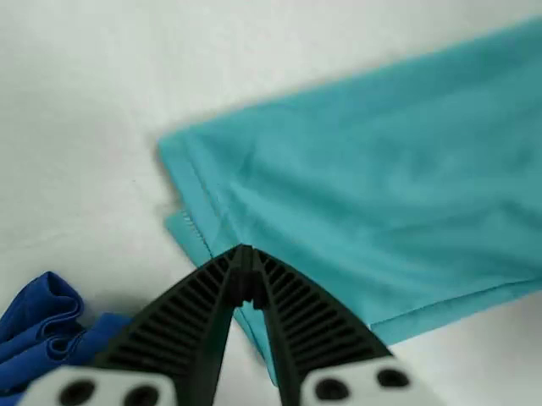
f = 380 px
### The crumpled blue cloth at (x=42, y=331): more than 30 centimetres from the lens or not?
no

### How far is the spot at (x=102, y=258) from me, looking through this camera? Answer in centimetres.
about 22.3 centimetres

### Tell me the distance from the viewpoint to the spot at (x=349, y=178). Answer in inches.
about 8.0 inches

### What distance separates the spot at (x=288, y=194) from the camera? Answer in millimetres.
about 206 millimetres

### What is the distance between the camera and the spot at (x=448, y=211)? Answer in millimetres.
about 206 millimetres

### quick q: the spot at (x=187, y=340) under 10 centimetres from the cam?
yes

